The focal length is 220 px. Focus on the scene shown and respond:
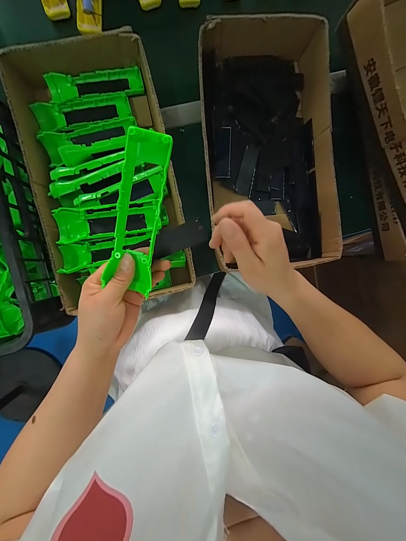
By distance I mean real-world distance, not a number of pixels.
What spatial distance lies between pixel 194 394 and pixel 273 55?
0.61 metres

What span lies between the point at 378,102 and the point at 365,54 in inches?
2.78

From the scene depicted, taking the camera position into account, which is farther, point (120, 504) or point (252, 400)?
point (252, 400)

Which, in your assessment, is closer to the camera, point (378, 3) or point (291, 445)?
point (291, 445)

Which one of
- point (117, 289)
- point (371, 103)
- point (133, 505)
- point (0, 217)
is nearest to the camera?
point (133, 505)

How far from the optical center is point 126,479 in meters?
0.16

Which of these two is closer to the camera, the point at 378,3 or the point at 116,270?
the point at 116,270

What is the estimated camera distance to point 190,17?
1.500 feet

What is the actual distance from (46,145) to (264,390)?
50.6 centimetres

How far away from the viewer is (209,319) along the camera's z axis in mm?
347

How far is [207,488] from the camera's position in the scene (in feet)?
0.51

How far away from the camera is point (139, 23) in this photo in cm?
44.5

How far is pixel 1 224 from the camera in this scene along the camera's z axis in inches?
11.52

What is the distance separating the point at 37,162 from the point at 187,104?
0.30 m

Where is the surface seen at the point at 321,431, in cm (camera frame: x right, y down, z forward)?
(9.7, 13.2, 18.2)

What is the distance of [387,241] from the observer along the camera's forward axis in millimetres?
454

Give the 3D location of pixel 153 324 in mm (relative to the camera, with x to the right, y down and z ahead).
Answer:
(-83, 90, 371)

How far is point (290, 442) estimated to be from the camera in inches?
6.91

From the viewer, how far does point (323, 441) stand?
6.90 inches

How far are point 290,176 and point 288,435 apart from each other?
44.0cm

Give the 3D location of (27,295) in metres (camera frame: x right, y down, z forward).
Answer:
(-0.239, 0.034, 0.303)

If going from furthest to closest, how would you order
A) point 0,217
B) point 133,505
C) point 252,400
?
point 0,217 → point 252,400 → point 133,505

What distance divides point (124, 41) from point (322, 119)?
36.3 centimetres
